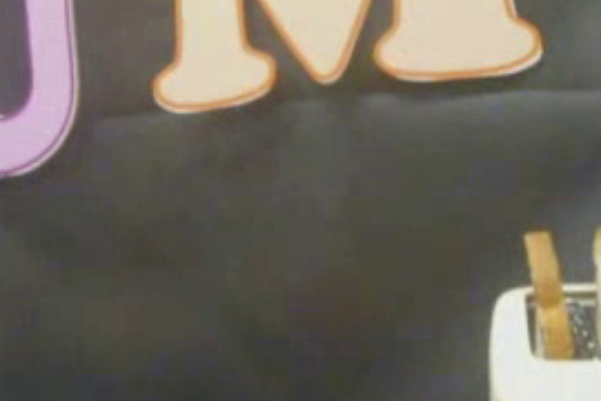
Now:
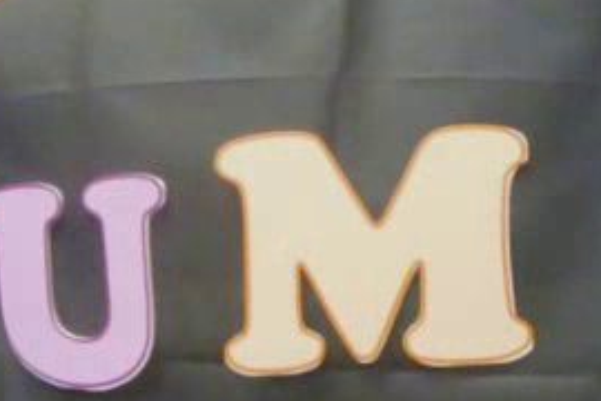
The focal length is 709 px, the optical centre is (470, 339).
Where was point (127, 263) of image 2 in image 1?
[50, 19]
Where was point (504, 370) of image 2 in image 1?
[507, 85]
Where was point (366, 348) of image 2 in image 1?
[327, 65]
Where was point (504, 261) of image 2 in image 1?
out of view
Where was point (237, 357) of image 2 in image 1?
[168, 92]
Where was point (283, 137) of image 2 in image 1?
out of view
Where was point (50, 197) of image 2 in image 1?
out of view
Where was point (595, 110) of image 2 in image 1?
out of view
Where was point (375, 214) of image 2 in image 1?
out of view
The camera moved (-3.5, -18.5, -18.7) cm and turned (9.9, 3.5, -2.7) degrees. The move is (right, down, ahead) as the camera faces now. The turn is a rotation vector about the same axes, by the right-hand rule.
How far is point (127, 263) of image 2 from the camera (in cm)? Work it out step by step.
Same point in image 1: (50, 19)
Lens distortion: too large to triangulate
Estimated depth ≈ 78.6 cm
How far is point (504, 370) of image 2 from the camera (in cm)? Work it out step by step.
Same point in image 1: (507, 85)
Lens distortion: too large to triangulate
Estimated depth ≈ 82.0 cm
